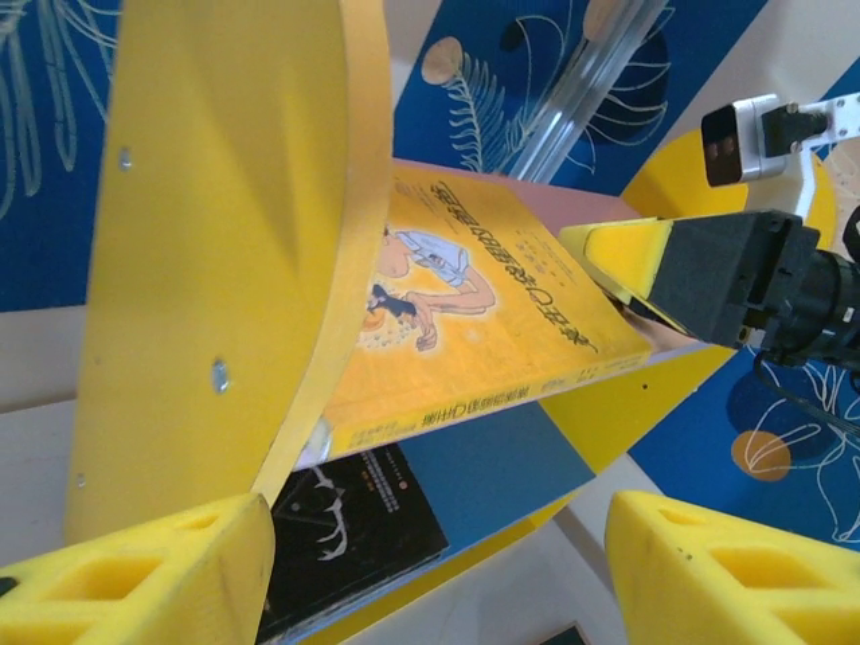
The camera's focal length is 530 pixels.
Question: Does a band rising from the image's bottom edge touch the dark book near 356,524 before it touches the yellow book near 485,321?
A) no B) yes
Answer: B

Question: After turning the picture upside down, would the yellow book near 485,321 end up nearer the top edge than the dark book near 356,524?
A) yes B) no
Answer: B

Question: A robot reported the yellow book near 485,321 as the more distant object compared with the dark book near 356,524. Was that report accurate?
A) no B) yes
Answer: A

